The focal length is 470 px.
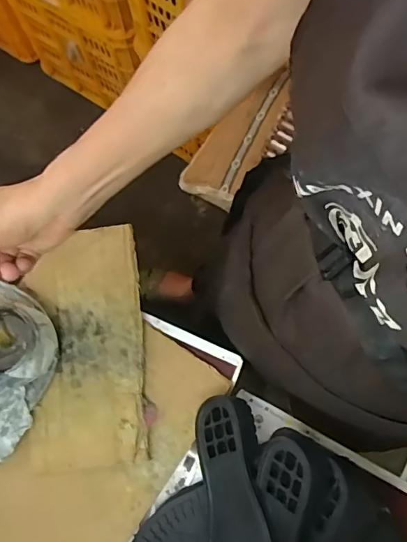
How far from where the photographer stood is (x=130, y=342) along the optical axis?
0.50 m

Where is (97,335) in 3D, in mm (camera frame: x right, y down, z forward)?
(-115, 74, 512)

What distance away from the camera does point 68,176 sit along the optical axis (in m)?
0.40

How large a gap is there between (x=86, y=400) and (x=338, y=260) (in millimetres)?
309

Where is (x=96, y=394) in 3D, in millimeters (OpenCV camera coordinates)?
(-112, 134, 491)

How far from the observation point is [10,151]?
1619mm

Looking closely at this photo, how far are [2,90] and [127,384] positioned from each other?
133.1 cm

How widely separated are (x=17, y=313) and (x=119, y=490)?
208 millimetres

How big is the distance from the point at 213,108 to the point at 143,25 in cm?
70.9

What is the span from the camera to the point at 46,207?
405 millimetres

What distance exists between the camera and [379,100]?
0.17 meters

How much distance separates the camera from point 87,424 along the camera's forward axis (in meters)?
0.48

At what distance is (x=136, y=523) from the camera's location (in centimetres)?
46.6

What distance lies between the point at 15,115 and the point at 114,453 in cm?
136.4

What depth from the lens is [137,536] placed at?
45.6 cm

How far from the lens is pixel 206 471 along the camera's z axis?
0.45 metres

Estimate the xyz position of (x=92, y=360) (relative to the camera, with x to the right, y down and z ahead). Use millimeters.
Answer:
(-119, 100, 504)

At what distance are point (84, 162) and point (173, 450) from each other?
0.29 m
